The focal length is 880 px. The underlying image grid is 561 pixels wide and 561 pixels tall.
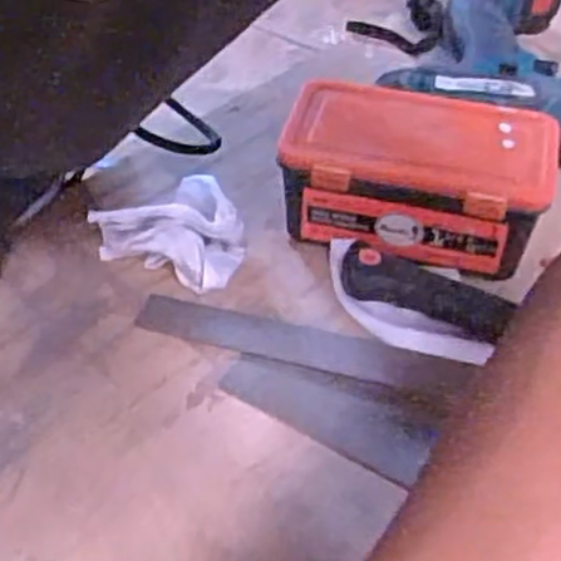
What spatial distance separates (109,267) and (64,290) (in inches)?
1.15

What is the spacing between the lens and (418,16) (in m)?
0.685

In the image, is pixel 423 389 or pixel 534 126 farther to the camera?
pixel 534 126

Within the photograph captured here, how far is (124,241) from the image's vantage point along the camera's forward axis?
0.494 metres

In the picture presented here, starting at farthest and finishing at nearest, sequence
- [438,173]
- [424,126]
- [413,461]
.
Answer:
[424,126]
[438,173]
[413,461]

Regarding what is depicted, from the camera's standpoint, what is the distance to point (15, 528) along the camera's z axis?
38.5cm

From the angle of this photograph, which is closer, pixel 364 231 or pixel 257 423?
pixel 257 423

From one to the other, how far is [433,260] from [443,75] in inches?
5.28

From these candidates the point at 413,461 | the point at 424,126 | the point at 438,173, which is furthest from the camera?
the point at 424,126

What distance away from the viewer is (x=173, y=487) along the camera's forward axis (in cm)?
40.6

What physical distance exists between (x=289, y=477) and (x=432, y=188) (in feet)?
0.529

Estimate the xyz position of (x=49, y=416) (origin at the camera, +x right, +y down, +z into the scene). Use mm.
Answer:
(-112, 66, 427)

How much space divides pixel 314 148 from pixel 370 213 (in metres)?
0.047

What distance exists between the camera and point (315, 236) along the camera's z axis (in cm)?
50.5

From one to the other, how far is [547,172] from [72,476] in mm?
280

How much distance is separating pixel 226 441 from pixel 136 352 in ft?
0.233

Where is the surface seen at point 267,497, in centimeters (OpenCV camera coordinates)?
(-0.6, 9.7, 40.4)

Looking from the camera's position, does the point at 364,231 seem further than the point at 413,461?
Yes

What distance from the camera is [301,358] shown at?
18.02 inches

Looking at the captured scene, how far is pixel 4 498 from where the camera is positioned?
1.294 feet

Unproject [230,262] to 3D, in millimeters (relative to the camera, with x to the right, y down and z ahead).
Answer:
(-28, -10, 497)

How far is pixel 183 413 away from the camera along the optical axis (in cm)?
43.3

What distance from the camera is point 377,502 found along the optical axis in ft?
1.304
